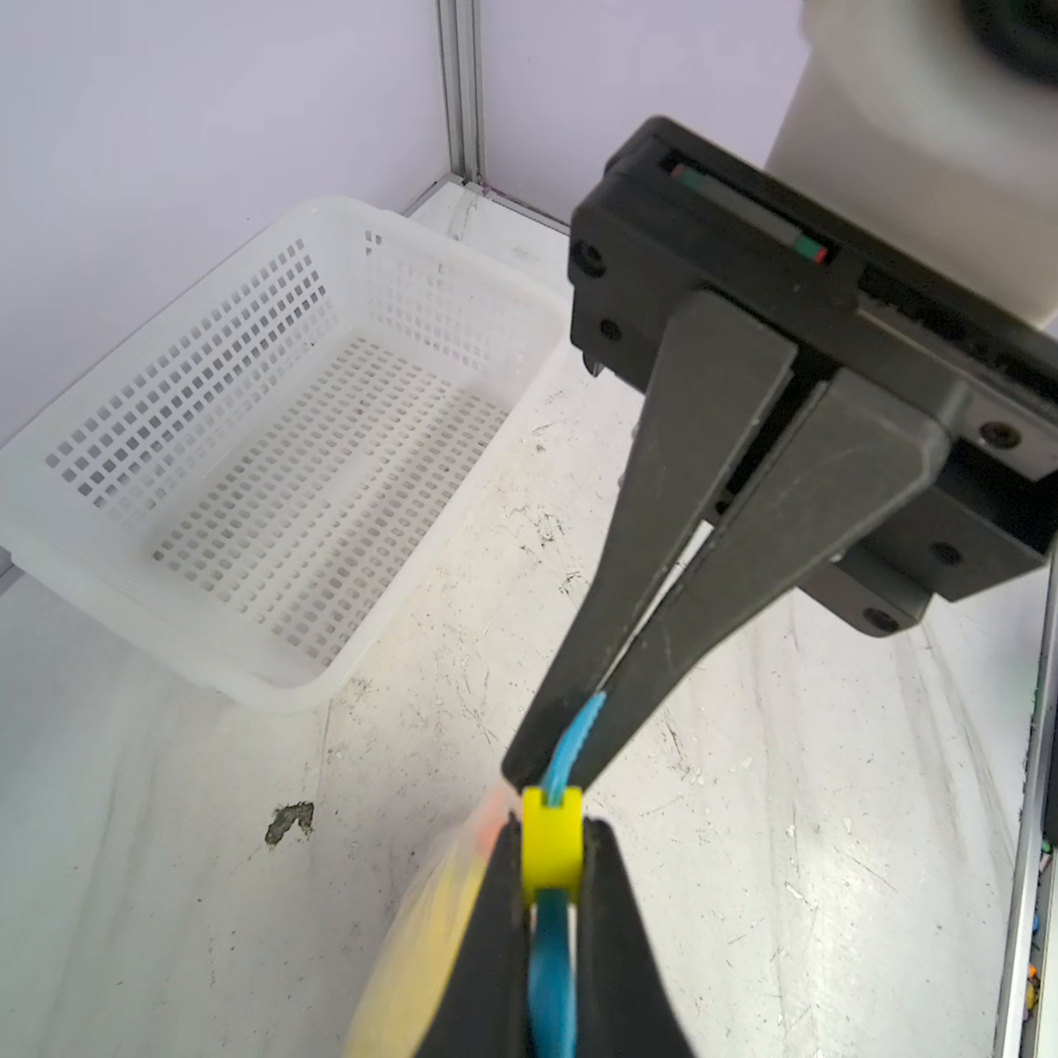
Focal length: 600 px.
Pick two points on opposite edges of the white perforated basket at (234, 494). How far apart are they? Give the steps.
Real span ≈ 35.5 cm
Opposite edges: (125, 638), (405, 218)
Apparent span = √((405 − 125)² + (638 − 218)²) = 505 px
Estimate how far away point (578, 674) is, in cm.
9.7
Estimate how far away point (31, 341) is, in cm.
40.8
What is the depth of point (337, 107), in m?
0.550
